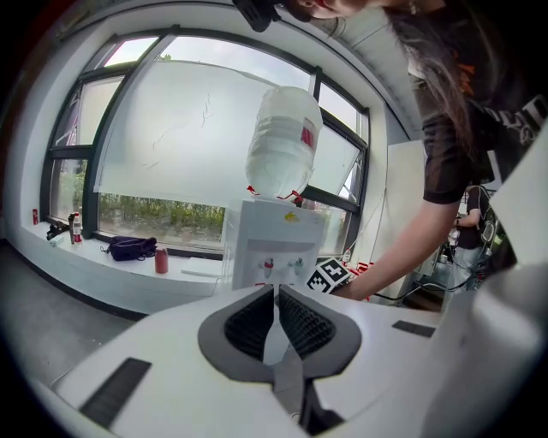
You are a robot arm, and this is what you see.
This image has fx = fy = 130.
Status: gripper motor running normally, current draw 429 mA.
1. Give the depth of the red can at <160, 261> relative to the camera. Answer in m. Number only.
0.557
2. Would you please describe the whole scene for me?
A wide-angle view shows a dark gripper over a white surface, with a white water dispenser in front of a large, dark-framed window. A person with long hair is reaching in from the right, and another person stands in the background. A few small items rest along the windowsill, with greenery visible outside.
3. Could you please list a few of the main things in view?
Water dispenser, window, people, gripper, purple bag
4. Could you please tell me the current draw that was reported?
The reported current draw is 429 mA.
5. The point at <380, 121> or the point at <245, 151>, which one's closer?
point at <245, 151>
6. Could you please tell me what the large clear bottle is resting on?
The large clear bottle is on top of the white water dispenser.
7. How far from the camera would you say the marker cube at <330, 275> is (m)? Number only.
0.261
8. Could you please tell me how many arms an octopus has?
Eight arms
